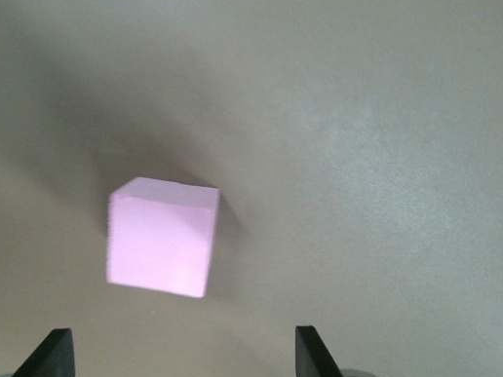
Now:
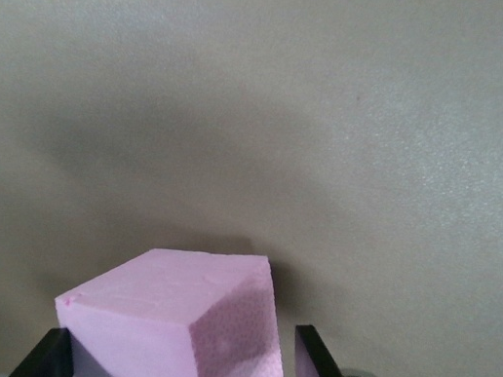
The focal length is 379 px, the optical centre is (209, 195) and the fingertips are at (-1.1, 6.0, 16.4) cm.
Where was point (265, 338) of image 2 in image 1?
[208, 237]
